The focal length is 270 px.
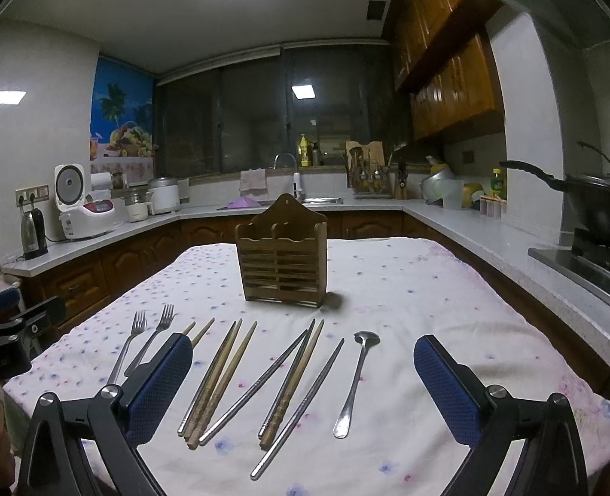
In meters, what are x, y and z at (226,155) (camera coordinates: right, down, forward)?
(-0.701, -0.829, 2.200)

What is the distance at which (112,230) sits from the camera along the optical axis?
4.052 feet

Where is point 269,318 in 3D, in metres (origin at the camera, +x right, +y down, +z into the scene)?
(-0.055, 0.110, 0.402)

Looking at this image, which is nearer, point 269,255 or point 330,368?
point 330,368

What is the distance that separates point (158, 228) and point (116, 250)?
38.1 centimetres

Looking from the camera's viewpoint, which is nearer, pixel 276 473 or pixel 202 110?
pixel 276 473

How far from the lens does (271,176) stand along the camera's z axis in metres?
2.023

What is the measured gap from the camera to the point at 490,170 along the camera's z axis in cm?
122.4

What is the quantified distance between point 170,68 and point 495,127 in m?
2.763

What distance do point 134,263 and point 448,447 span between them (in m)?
1.480

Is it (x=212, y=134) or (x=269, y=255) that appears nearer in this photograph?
(x=269, y=255)

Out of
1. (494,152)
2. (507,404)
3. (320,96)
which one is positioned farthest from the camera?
(320,96)

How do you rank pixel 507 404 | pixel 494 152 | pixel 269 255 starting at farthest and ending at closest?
pixel 494 152
pixel 269 255
pixel 507 404

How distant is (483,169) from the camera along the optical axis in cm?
130.2

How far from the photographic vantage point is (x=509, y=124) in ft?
2.282

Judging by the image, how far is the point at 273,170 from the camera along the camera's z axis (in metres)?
2.010

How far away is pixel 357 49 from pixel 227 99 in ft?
4.112

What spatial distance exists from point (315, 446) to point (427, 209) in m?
1.315

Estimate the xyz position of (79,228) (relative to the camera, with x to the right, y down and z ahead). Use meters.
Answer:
(-1.149, -0.112, 0.981)

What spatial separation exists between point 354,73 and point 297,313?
7.305ft

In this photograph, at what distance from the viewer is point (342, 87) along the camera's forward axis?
1942 millimetres

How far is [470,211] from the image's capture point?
1145 mm

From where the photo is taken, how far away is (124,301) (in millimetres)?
462
